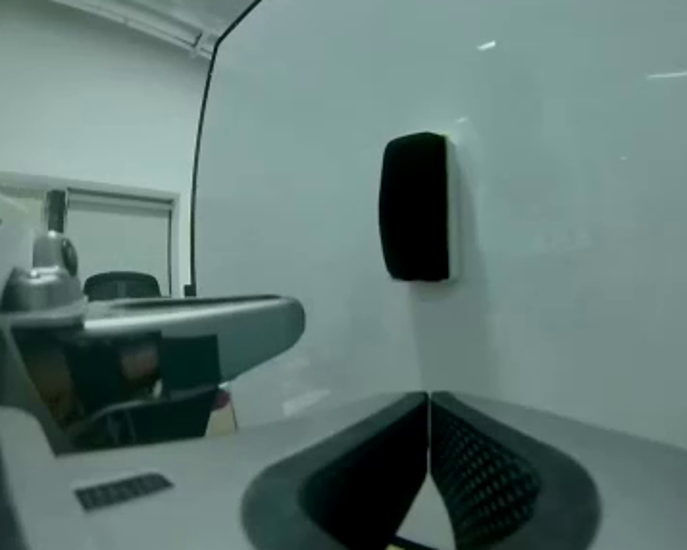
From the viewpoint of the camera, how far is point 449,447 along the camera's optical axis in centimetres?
9.0

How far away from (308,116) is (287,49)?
0.144 m

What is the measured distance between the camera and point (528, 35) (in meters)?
0.148

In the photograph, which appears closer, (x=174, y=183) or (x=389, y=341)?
(x=389, y=341)

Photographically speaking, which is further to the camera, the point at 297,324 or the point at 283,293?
the point at 283,293

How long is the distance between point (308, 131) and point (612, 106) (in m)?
0.296

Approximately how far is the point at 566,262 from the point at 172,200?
2.137 meters

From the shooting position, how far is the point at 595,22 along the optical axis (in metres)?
0.111

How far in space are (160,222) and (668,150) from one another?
219.3cm

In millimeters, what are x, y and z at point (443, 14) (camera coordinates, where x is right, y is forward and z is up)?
(77, 194, 238)

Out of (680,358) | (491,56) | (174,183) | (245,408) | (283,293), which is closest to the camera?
(680,358)

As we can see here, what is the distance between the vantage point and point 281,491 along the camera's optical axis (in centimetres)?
5.5

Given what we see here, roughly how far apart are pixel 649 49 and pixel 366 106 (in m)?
0.245

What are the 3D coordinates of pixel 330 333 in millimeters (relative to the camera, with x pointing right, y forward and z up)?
(-15, 303, -60)

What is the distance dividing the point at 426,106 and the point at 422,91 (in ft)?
0.056

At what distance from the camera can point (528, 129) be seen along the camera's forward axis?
0.159 meters

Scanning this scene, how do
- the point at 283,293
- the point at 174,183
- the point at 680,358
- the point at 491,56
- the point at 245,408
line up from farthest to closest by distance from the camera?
the point at 174,183 > the point at 245,408 > the point at 283,293 > the point at 491,56 > the point at 680,358

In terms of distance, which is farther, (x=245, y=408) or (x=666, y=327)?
(x=245, y=408)

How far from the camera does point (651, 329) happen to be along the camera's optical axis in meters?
0.115

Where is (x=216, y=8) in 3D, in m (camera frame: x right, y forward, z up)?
(-0.922, 1.432, 1.632)

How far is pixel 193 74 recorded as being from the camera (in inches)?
68.07

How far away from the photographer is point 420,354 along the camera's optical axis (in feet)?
0.761

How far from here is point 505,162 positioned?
17.4 cm
